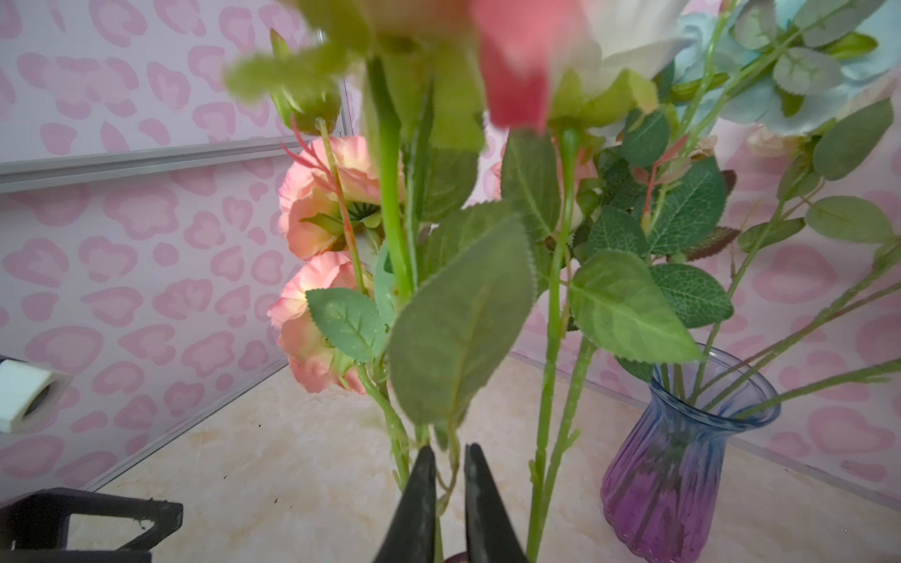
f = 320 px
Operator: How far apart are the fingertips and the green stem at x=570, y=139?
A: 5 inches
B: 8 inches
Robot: A
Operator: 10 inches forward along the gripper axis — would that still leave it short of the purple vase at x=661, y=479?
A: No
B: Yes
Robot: A
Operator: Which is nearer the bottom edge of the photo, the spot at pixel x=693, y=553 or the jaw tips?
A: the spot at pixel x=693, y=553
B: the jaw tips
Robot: A
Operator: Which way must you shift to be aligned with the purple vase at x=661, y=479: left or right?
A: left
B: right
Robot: B
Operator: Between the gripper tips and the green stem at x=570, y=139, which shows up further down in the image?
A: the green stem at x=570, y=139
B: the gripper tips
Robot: B
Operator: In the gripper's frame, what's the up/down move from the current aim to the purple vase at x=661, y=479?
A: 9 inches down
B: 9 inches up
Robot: A
